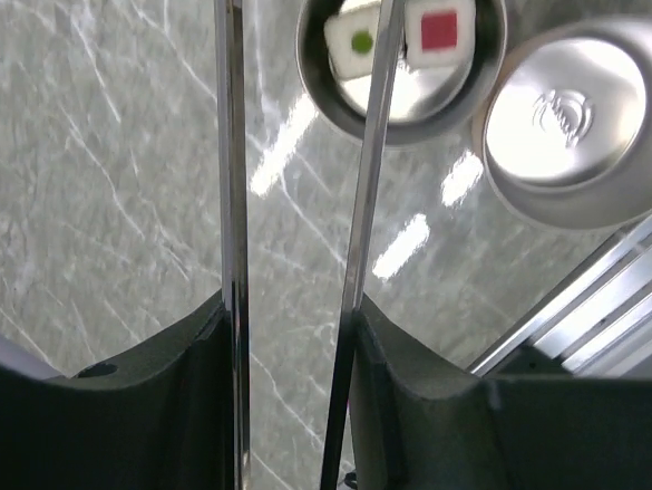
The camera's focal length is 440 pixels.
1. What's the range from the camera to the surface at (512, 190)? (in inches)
11.6 inches.
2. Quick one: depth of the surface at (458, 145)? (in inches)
12.4 inches.
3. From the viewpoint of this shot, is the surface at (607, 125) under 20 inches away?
Yes.
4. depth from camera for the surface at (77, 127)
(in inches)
14.3 inches.
